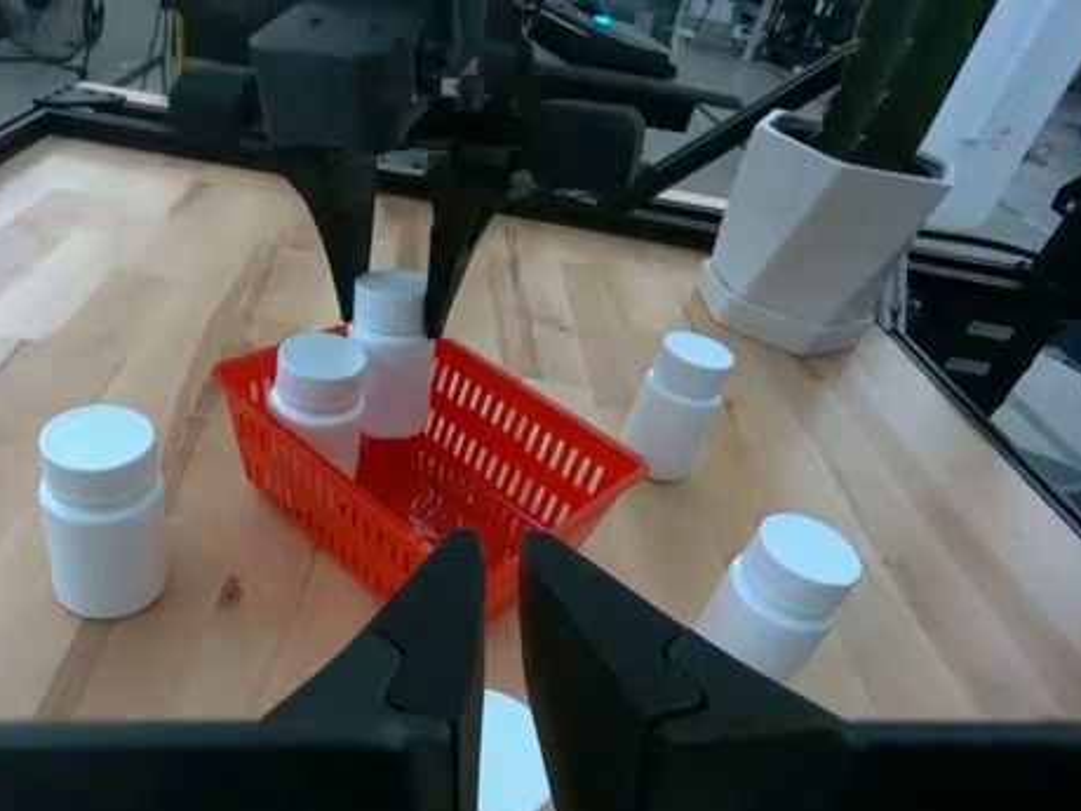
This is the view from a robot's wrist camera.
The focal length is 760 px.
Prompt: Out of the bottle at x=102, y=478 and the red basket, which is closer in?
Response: bottle

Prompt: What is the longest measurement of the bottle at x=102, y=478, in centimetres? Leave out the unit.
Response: 7.6

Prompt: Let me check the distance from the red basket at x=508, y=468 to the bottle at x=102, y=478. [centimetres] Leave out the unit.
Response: 18.1

